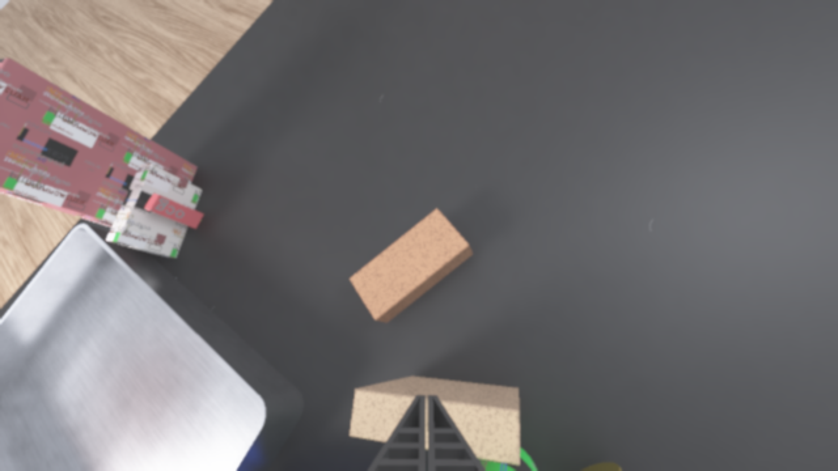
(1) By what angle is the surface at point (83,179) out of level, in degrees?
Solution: 90
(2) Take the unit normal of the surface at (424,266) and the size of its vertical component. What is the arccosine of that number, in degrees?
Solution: 0
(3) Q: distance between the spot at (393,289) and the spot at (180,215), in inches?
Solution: 10.4
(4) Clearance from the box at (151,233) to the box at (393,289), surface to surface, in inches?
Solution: 9.2
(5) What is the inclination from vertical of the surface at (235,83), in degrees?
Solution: 90
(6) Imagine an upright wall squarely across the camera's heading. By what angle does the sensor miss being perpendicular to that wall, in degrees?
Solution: 25
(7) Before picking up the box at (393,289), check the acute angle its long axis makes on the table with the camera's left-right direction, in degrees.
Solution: 36
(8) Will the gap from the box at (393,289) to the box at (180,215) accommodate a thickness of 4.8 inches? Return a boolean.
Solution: true
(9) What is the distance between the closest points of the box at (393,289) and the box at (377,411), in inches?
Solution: 1.9
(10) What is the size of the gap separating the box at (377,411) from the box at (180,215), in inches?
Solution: 11.8
